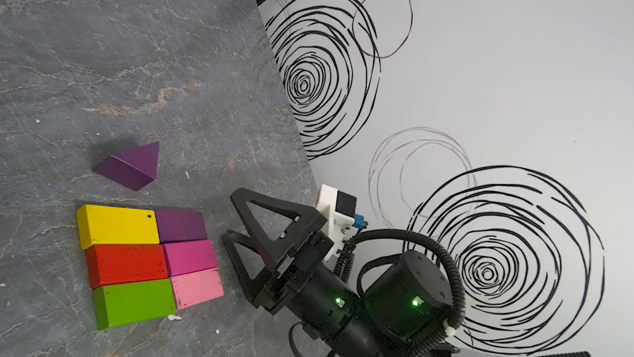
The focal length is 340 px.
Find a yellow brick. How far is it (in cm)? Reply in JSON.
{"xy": [106, 225], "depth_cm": 27.3}
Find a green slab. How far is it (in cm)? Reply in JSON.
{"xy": [133, 302], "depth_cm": 27.2}
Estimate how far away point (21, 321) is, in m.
0.220
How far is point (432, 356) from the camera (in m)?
0.337
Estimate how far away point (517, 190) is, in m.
0.586
